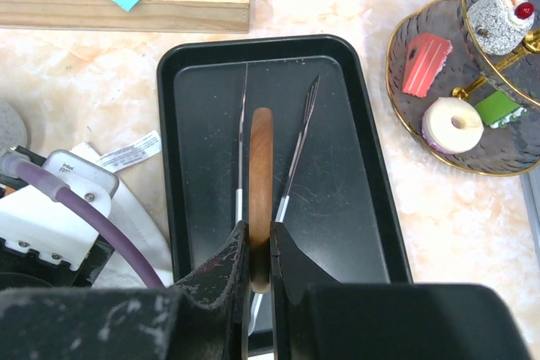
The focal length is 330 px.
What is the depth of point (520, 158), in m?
0.379
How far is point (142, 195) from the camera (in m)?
0.355
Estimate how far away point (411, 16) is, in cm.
40.4
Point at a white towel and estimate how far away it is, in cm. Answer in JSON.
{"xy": [130, 217], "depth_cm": 34.3}
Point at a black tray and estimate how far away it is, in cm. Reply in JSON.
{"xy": [341, 219], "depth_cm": 37.0}
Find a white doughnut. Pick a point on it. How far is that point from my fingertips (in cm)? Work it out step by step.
Where the fingertips would meet: pixel (263, 227), depth ≈ 14.9 cm
White doughnut: pixel (451, 121), depth ≈ 38.5 cm
Ahead = object depth - fingertip depth = 38.5 - 14.9 = 23.6 cm
Right of the fingertips ≈ 21.9 cm
Down from the fingertips ≈ -9.3 cm
Distance = √(ahead² + right² + down²) = √(23.6² + 21.9² + (-9.3)²) = 33.5 cm
